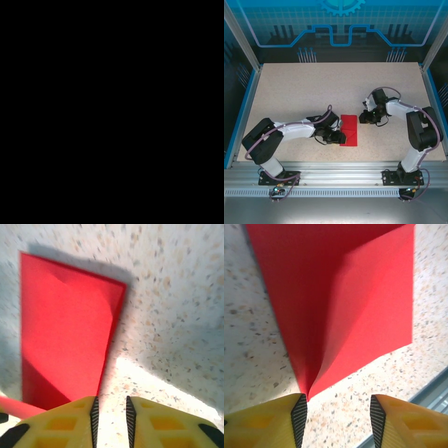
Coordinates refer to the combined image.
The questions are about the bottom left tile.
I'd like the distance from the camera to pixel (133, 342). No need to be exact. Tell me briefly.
From the viewpoint of this photo, pixel (133, 342) is 11 centimetres away.

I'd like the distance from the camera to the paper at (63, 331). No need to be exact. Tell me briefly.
From the viewpoint of this photo, the paper at (63, 331) is 14 centimetres away.

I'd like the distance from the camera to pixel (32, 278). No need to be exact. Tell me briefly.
From the viewpoint of this photo, pixel (32, 278) is 14 centimetres away.

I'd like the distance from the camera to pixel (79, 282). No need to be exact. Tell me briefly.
From the viewpoint of this photo, pixel (79, 282) is 12 centimetres away.

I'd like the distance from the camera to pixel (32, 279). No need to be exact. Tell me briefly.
From the viewpoint of this photo, pixel (32, 279) is 14 centimetres away.

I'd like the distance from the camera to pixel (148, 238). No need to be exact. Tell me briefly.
From the viewpoint of this photo, pixel (148, 238) is 9 centimetres away.

